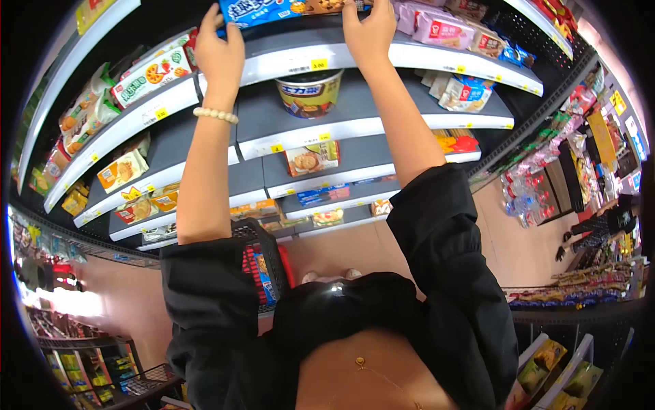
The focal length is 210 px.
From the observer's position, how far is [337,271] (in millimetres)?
1332

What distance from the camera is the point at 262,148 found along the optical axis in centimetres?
43.3

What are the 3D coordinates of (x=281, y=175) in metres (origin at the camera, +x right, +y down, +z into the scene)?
(-0.172, -0.112, 0.690)

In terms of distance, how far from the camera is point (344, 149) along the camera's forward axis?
2.272 feet

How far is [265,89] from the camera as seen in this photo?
47.8 centimetres

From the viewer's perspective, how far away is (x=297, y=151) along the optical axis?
0.607 m

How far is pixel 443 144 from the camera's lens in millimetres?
657

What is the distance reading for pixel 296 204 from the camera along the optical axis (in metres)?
0.924

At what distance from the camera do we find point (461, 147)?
720 millimetres

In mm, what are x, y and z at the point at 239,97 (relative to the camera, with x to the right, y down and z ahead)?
(-250, -294, 467)

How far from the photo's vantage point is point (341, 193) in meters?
0.920

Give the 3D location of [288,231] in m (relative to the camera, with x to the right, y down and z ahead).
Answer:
(-0.279, 0.145, 1.298)
